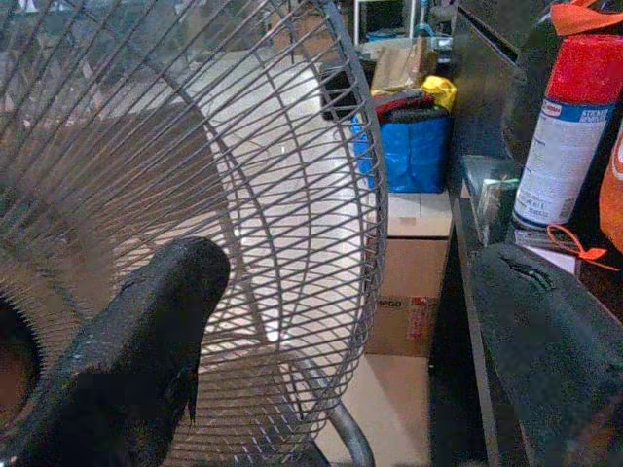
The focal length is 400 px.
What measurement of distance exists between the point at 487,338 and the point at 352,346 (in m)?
0.169

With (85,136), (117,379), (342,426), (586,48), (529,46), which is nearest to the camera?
(117,379)

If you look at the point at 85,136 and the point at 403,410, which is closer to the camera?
the point at 85,136

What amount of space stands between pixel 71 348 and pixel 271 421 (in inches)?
10.63

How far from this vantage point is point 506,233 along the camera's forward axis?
48.8cm

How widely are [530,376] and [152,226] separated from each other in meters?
0.172

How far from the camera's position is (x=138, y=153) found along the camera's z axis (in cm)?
17.5

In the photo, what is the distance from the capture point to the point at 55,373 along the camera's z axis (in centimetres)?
5.7

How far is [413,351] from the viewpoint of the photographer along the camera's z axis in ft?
3.314

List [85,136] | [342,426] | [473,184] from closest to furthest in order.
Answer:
[85,136]
[342,426]
[473,184]

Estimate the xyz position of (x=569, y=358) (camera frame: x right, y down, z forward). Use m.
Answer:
(0.041, 0.019, 0.064)

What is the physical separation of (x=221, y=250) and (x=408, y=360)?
3.293 ft

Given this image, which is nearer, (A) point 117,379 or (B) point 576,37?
(A) point 117,379

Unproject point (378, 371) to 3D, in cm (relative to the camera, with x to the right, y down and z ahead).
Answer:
(15.4, 32.9, 100.3)

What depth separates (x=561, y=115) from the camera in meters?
0.396

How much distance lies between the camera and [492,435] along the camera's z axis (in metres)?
0.344

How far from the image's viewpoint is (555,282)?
73mm

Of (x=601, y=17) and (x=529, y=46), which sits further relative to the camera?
(x=529, y=46)

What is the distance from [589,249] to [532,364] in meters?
0.431

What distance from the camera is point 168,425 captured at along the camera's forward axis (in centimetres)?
7.0

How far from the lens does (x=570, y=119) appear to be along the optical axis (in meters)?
0.391

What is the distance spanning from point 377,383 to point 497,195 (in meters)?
0.599

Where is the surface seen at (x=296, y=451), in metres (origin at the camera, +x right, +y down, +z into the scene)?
(-0.015, 0.156, 0.293)
